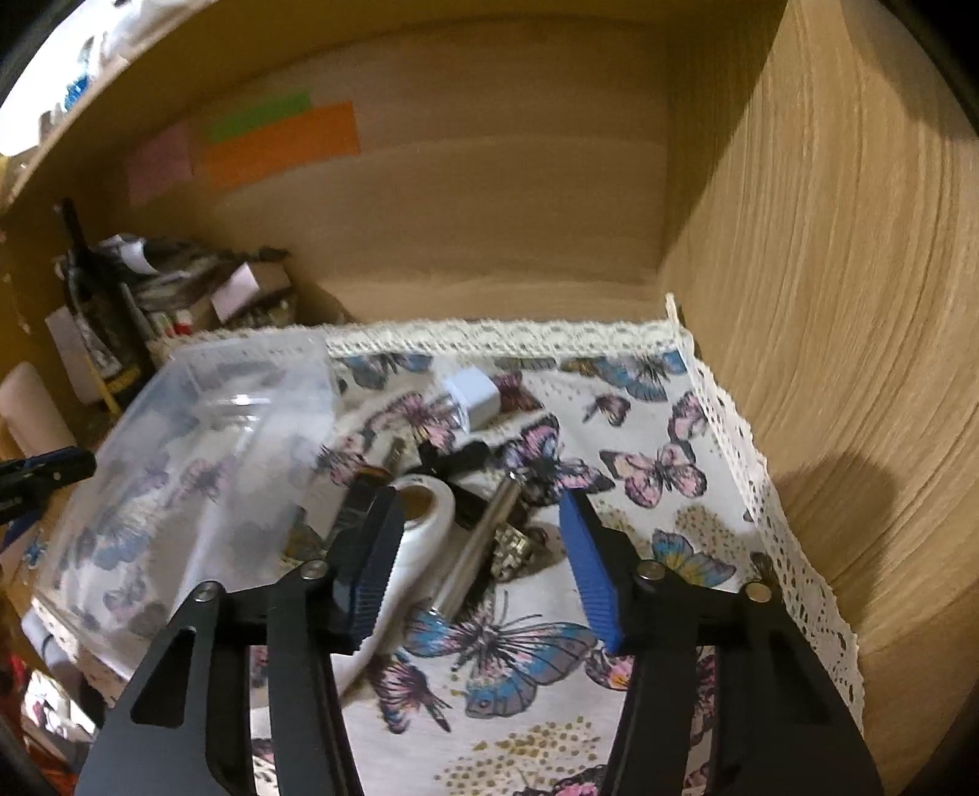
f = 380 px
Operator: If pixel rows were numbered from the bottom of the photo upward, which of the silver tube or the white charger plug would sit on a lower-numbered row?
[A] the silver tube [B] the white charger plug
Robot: A
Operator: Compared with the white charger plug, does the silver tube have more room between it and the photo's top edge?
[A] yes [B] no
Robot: A
